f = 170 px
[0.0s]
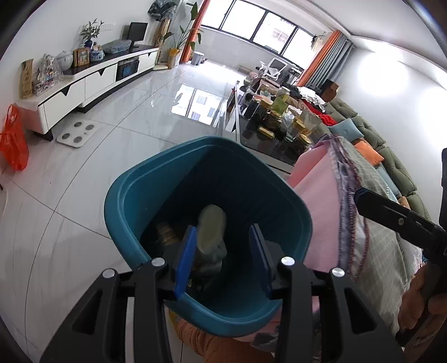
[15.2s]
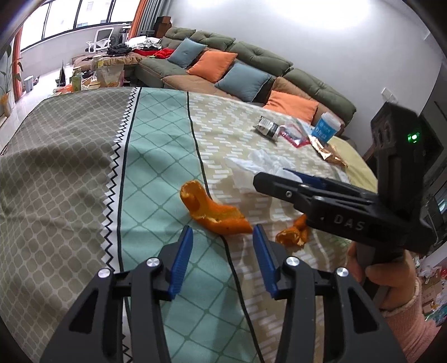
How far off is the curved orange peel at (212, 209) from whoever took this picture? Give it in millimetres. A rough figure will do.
135
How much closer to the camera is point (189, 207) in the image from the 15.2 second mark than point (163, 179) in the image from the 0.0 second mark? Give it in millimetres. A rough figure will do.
73
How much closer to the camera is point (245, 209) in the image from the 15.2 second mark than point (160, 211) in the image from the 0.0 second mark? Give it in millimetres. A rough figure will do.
93
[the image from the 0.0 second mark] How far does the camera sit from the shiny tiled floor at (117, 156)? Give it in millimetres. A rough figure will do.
883
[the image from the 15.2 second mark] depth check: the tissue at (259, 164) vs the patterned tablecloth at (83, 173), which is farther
tissue
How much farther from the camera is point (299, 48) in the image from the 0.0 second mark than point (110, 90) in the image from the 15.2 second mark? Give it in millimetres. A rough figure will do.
2868
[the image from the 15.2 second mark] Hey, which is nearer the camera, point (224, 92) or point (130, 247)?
point (130, 247)
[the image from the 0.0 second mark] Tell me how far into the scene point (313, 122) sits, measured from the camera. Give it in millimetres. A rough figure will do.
979
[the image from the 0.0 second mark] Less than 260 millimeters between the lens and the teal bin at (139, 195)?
yep
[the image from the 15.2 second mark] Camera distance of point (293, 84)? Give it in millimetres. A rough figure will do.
1173
